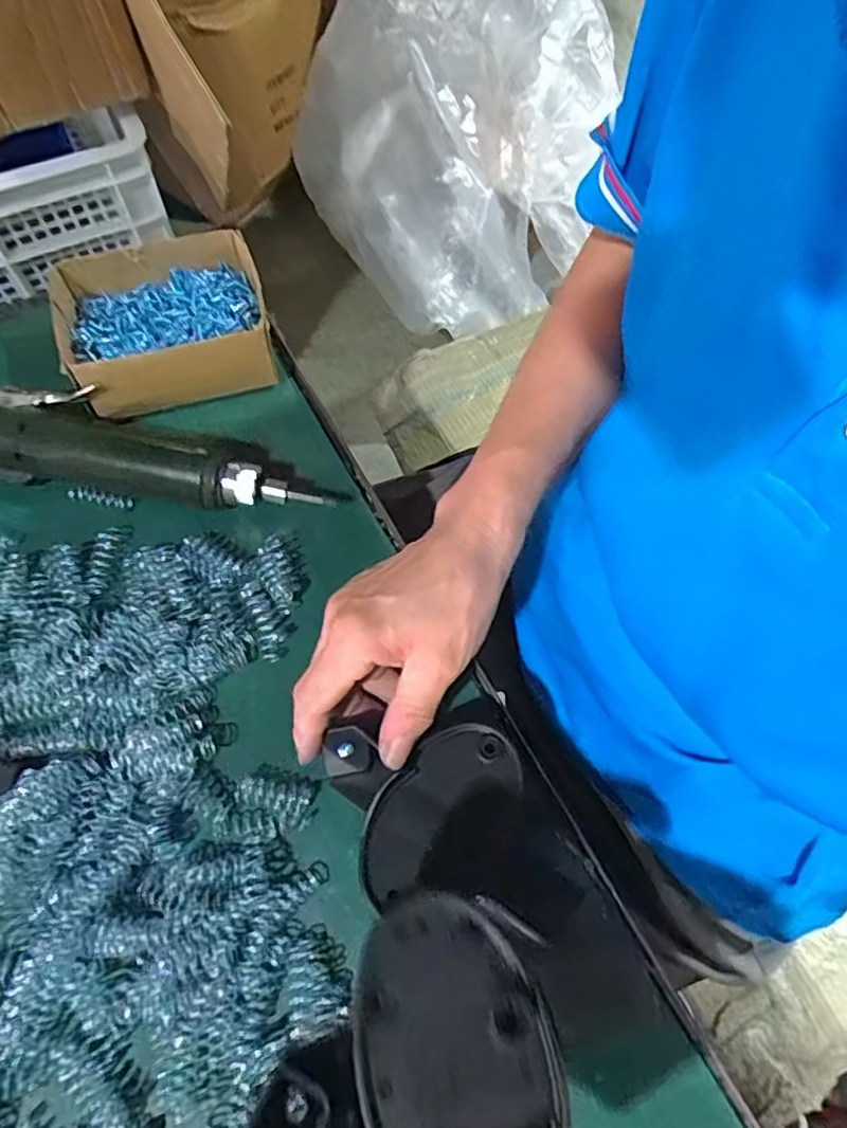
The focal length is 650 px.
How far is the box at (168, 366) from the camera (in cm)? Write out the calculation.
Opposite edges: (57, 353), (267, 310)
True size: about 14.5 cm
Size in the image = sqrt((267 - 57)^2 + (353 - 310)^2) = 214 px
Depth = focal length * true size / size in the image = 650 * 14.5 / 214 = 44.0 cm
